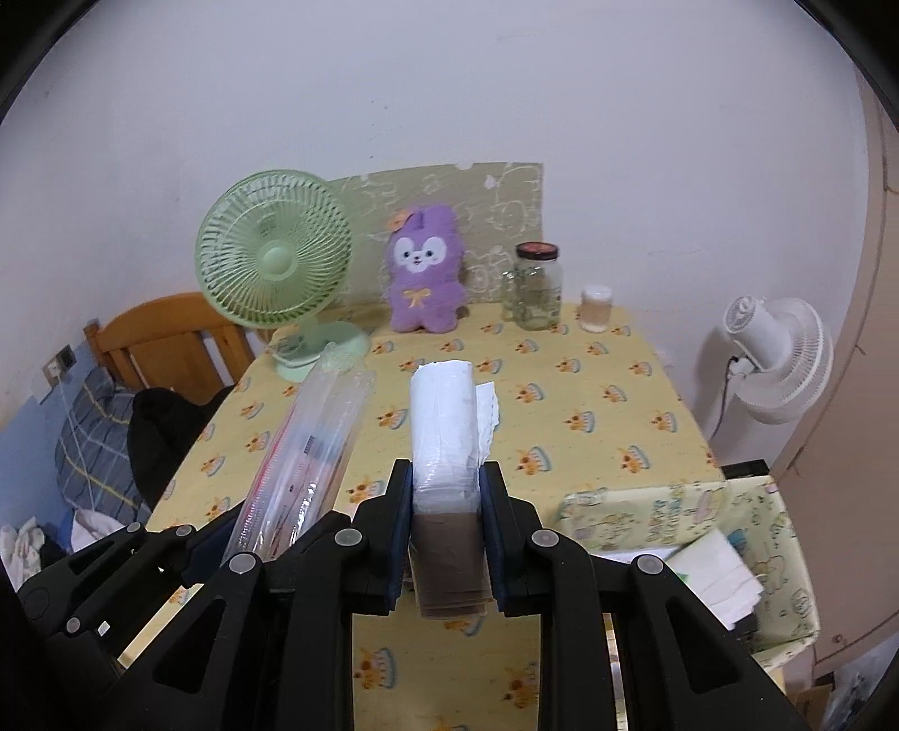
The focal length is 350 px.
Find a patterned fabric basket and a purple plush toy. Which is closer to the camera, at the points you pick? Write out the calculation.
Patterned fabric basket: pixel (675, 506), depth ≈ 20.2 cm
Purple plush toy: pixel (427, 270), depth ≈ 54.3 cm
Depths: 20.2 < 54.3
Closer to the camera: patterned fabric basket
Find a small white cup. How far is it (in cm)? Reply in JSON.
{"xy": [596, 301], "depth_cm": 52.8}
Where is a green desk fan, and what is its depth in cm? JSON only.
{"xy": [276, 270], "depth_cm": 36.2}
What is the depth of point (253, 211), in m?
0.323
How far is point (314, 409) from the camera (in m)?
0.129
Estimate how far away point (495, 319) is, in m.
0.617
